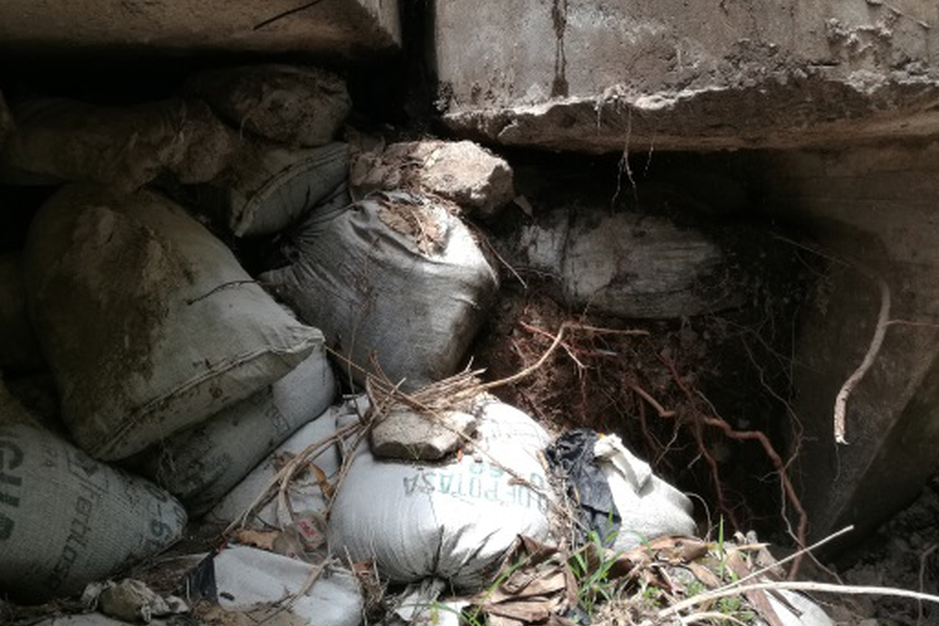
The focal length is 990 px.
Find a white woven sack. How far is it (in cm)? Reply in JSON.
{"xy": [147, 318], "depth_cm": 193.2}
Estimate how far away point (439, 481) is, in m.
1.934
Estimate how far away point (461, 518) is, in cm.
185.9
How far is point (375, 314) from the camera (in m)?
2.316
